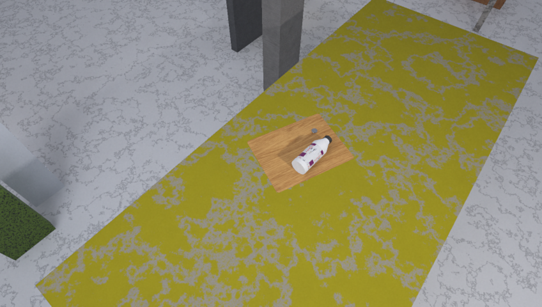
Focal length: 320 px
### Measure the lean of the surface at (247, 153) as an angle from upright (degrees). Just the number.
90

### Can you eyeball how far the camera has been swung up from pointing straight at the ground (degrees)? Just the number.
36

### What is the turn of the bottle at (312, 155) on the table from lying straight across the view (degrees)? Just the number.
47

